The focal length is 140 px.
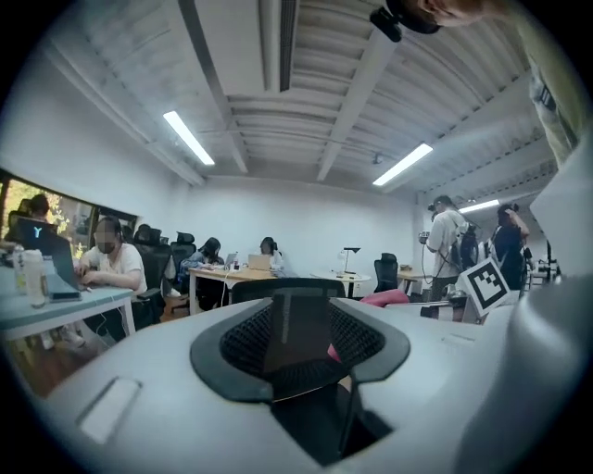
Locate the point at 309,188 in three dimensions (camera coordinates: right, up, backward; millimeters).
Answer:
(243, 985, -3002)

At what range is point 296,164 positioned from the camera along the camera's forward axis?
2931mm

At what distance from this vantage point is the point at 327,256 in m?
2.864

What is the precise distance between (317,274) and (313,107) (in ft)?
7.658

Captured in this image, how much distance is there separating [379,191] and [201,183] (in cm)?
421.8

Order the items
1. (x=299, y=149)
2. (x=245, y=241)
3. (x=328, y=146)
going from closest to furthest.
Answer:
(x=328, y=146), (x=299, y=149), (x=245, y=241)

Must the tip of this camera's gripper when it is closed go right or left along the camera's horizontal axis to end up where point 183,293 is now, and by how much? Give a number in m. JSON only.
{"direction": "left", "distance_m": 1.439}

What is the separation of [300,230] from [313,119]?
6.472 feet

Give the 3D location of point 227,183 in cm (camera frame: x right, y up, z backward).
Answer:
(-161.2, 111.2, -286.7)

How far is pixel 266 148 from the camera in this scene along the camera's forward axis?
2441 millimetres

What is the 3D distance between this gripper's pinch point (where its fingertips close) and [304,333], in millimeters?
461

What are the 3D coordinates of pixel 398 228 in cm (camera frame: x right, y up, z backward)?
(251.9, 11.7, -309.3)

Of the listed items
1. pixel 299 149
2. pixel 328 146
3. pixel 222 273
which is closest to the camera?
pixel 222 273

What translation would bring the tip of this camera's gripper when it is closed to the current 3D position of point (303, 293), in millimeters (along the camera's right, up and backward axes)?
(10, -187, -420)

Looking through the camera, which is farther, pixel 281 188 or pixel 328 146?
pixel 281 188

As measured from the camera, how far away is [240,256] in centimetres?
271.3

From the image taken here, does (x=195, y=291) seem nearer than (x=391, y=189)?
Yes

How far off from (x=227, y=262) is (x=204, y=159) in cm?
171.3

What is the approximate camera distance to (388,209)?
3.117 metres

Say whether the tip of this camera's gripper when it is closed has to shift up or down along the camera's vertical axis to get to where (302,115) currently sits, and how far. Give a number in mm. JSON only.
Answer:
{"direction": "up", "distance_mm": 1717}

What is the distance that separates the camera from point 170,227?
2599 millimetres

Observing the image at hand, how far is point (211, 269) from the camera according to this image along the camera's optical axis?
1.422m

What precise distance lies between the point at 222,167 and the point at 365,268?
3.962 metres

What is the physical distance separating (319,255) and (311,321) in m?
2.405

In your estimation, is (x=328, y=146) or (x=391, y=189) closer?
(x=328, y=146)

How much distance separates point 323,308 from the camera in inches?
20.63

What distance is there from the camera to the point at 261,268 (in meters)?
1.855
